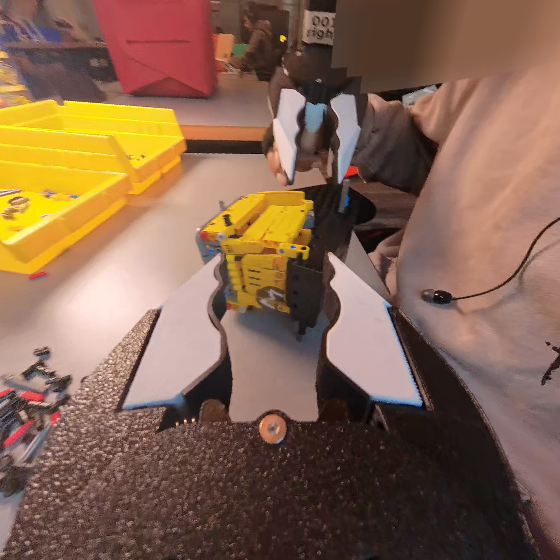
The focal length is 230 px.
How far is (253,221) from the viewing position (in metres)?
0.219

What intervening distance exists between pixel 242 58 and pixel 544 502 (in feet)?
13.120

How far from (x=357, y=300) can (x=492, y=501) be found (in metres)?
0.063

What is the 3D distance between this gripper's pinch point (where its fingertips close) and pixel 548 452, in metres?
0.219

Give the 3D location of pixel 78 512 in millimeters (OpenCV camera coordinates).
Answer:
(-35, 41, 41)

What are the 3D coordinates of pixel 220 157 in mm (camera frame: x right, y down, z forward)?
(-152, -311, 598)

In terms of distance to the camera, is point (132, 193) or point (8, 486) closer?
point (8, 486)

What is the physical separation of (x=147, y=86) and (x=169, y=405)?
111.2 centimetres

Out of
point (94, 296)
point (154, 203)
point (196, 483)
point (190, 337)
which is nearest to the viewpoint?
point (196, 483)

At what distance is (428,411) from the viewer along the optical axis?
6.0 cm

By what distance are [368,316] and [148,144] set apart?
663 millimetres

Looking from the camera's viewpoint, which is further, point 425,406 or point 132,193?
point 132,193

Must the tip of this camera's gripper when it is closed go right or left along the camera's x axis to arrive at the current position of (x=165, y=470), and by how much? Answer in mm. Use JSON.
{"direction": "left", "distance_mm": 22}

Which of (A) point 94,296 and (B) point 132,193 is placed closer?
(A) point 94,296

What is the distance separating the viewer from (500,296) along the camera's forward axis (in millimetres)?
170

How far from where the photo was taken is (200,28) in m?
0.734

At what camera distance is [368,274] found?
30.7 centimetres

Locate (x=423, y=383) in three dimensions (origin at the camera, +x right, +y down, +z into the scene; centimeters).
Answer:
(4.0, 2.9, 6.6)

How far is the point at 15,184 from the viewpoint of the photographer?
0.419m

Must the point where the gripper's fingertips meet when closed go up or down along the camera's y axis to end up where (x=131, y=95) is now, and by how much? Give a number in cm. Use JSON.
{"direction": "up", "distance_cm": 64.8}

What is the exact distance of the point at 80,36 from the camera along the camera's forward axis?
112.4 centimetres

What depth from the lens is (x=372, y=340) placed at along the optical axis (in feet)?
0.259

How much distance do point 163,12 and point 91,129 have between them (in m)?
0.481

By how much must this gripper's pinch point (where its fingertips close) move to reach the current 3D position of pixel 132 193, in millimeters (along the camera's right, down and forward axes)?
(-276, -146, 286)

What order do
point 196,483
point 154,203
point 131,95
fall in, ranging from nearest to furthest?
point 196,483 → point 154,203 → point 131,95

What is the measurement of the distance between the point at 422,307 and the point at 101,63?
160.3 centimetres

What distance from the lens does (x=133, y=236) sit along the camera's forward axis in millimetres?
347
